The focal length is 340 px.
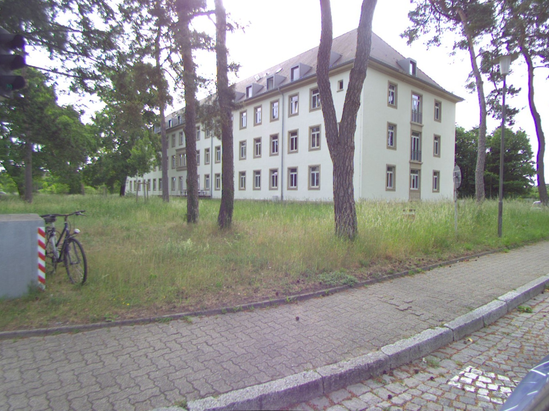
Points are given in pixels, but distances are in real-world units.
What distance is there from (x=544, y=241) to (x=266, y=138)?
93.3ft

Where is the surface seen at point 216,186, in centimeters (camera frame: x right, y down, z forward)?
(-783, -242, 4544)

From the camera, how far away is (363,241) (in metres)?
6.94

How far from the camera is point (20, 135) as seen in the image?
8.46 metres

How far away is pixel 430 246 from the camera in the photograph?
8040 millimetres

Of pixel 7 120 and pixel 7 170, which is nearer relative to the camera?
pixel 7 120

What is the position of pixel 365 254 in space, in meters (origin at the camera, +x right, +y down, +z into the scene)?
(1.76, 0.93, 6.69)

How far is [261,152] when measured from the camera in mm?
37304

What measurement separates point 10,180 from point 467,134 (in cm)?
8198

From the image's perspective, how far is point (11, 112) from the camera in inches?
360

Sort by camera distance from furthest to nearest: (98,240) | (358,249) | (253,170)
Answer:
(253,170)
(98,240)
(358,249)

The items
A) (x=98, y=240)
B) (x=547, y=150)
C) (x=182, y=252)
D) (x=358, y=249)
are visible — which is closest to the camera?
(x=358, y=249)

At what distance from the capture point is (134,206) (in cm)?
1955

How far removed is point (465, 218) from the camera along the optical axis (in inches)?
422

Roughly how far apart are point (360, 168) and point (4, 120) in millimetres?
22907

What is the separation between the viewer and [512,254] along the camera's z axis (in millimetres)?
8599

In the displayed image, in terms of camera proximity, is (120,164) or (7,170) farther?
(120,164)

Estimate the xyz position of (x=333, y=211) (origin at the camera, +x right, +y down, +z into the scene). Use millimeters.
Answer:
(1273, 126, 7375)

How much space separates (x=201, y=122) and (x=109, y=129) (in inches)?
2072

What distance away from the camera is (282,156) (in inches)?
1357

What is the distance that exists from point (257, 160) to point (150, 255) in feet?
105

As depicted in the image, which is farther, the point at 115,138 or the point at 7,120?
the point at 115,138

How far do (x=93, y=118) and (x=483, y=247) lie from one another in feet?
43.5
